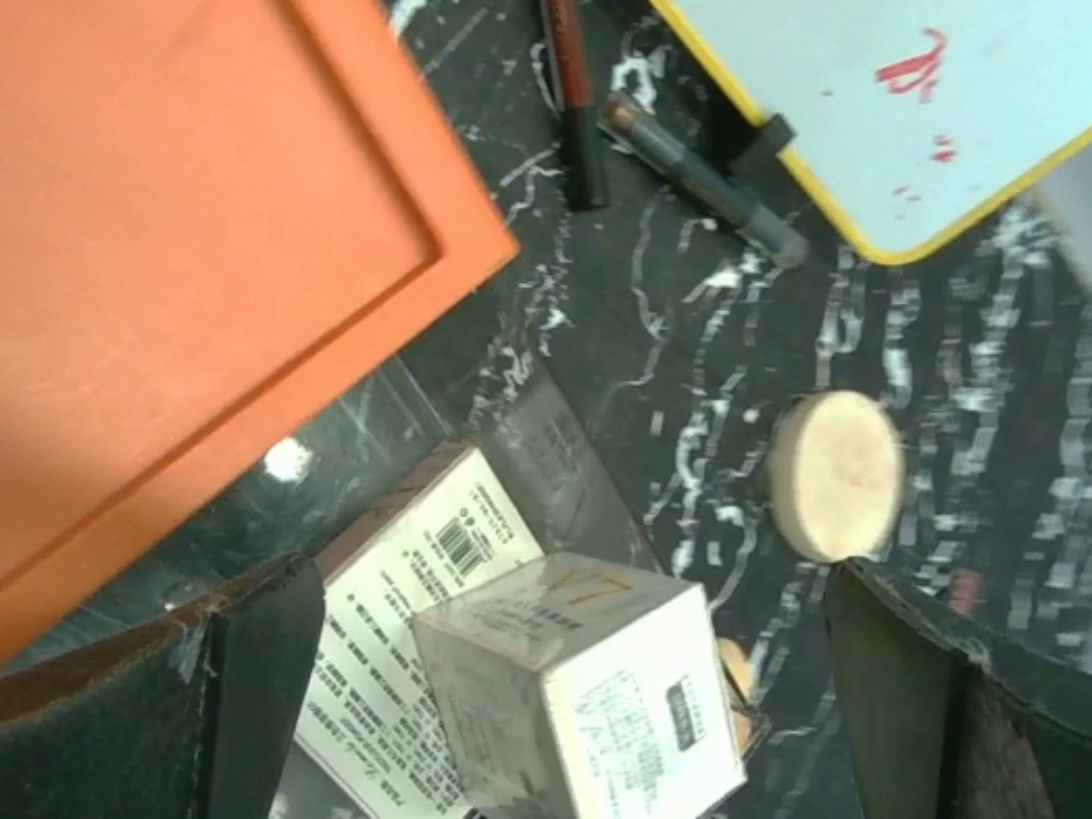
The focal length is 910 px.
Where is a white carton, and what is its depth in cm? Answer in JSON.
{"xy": [567, 655], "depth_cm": 18.7}
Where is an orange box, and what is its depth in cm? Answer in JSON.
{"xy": [115, 213], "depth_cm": 13.1}
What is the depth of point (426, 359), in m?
0.323
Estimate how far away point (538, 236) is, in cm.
35.1
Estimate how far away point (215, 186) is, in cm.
13.9
